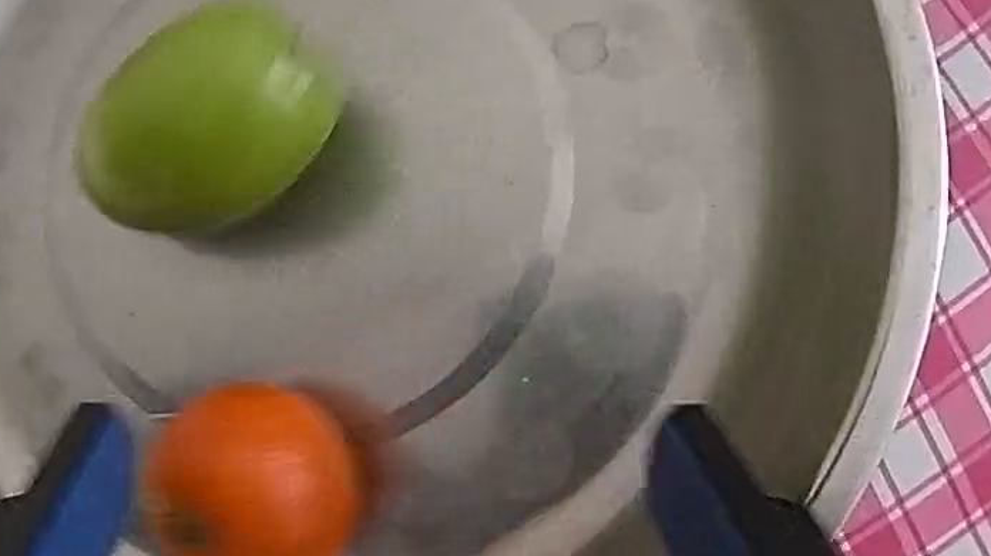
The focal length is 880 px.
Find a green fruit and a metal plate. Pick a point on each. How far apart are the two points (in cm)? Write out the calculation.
Green fruit: pixel (211, 121), depth ≈ 14.3 cm
Metal plate: pixel (630, 167), depth ≈ 15.9 cm
Gap across the image ≈ 7.5 cm
Depth gap = 15.9 − 14.3 = 1.6 cm
Distance = √(gap across the image² + depth gap²) = √(7.5² + 1.6²) = 7.7 cm
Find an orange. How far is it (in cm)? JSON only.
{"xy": [249, 481], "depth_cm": 14.0}
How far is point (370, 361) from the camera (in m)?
0.164
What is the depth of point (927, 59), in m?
0.116
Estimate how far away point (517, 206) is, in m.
0.163
